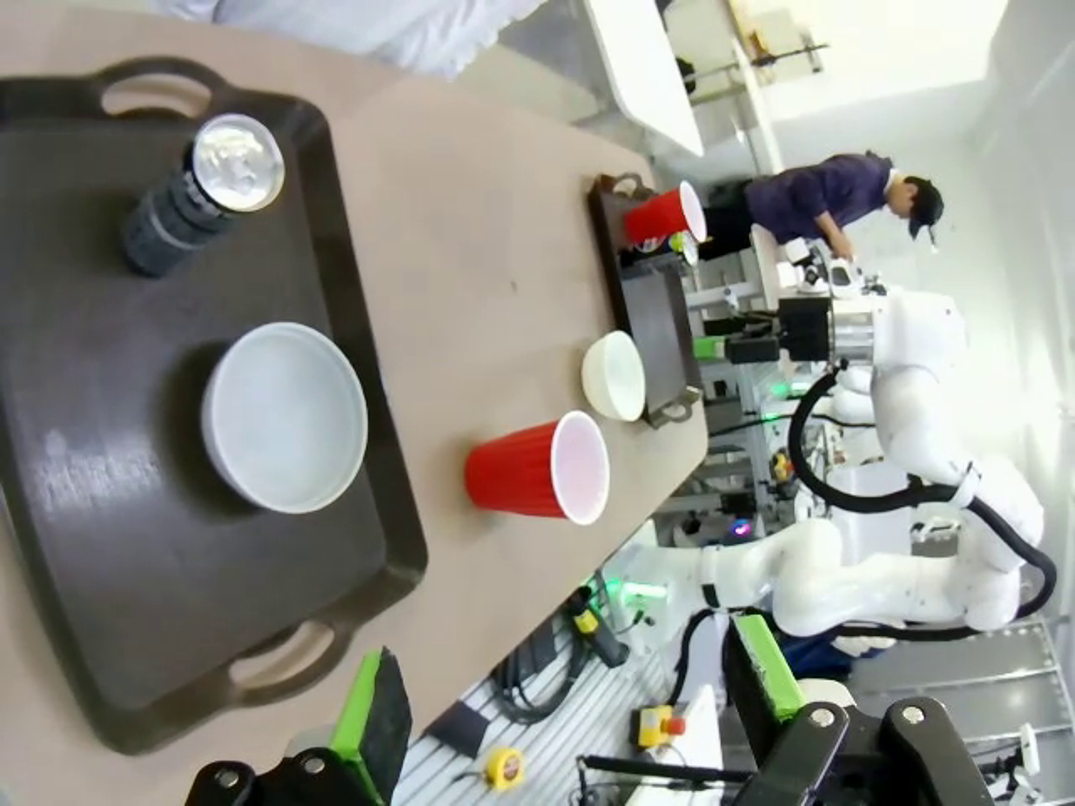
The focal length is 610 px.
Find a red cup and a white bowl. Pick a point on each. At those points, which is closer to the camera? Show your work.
Red cup: at (546, 471), depth ≈ 48.8 cm
White bowl: at (286, 420), depth ≈ 37.0 cm
Comparison: 37.0 < 48.8
Answer: white bowl
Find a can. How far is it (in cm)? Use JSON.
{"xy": [229, 175], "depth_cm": 24.3}
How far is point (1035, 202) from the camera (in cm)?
303.6
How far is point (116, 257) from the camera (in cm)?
29.2
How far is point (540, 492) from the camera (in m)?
0.50
